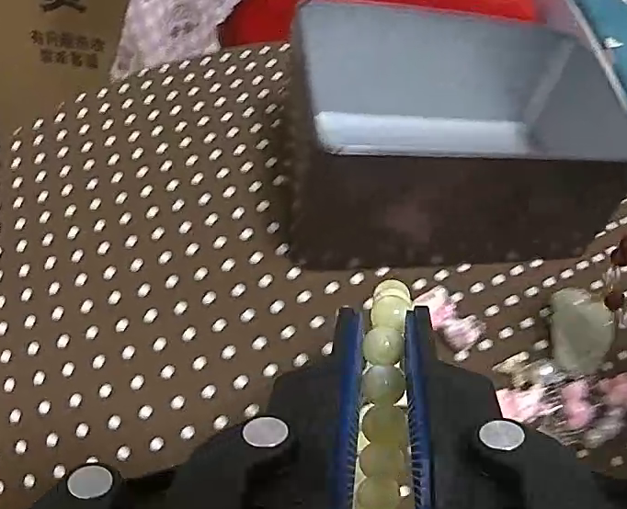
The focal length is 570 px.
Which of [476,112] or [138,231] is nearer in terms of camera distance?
[138,231]

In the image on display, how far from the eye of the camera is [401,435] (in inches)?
4.70

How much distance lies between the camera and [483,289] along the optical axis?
9.33 inches

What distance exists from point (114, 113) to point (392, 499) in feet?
0.740

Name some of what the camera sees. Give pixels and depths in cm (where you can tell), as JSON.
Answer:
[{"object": "pale green bead bracelet", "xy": [380, 393]}, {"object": "pale stone pendant", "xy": [578, 319], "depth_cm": 22.4}, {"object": "worktop", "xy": [17, 300], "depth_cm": 20.2}]

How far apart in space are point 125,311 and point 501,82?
21.1cm

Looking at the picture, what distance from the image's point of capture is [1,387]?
7.13 inches

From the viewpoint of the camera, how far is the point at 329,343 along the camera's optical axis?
0.706ft

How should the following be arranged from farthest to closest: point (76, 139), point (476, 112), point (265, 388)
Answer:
point (476, 112)
point (76, 139)
point (265, 388)

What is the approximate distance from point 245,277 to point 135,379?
0.060m

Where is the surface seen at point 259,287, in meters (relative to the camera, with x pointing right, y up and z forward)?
(-0.021, -0.013, 0.224)

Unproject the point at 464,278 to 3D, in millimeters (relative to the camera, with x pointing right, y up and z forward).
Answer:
(65, -11, 239)

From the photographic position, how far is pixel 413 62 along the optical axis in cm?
25.8

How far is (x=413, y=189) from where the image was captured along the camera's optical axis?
0.195 meters

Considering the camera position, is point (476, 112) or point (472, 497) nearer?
point (472, 497)

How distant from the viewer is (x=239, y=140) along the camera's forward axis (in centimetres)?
27.0

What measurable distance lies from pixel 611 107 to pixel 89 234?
9.29 inches

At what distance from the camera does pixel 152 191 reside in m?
0.243
